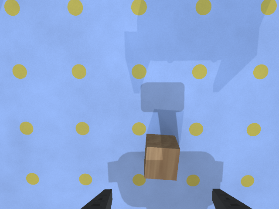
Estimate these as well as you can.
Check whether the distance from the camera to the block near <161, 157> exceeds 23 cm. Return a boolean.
False
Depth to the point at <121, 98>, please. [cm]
19.0 cm
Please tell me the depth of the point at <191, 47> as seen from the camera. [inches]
7.1 in
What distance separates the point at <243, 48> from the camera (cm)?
17.9 cm
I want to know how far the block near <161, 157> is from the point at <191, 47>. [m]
0.092 m
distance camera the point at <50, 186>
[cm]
21.1 cm
